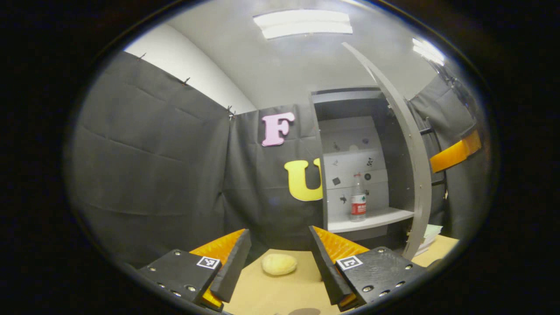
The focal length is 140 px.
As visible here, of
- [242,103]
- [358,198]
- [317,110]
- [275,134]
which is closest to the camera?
[358,198]

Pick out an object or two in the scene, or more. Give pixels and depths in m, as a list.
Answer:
- cabinet shelf (372, 218): 0.458 m
- bottle (358, 199): 0.482 m

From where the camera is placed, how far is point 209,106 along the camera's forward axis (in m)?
1.051

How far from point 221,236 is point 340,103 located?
4.204 feet

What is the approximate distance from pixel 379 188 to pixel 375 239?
0.357 meters

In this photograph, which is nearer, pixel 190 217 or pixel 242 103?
pixel 190 217

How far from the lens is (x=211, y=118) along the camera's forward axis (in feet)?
3.520

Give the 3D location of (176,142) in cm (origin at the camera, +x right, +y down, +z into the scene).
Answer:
(-67.6, -12.3, 72.0)

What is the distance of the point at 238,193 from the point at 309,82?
7.610 ft

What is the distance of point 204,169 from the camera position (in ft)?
2.995

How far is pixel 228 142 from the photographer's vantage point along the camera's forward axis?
3.886 ft

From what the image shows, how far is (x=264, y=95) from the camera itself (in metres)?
2.487

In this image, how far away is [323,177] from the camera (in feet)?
1.539

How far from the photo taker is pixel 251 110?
2.593 meters

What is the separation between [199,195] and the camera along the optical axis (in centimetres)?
81.1

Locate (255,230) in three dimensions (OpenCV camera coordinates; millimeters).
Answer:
(-177, 609, 895)

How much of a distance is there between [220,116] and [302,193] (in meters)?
1.067
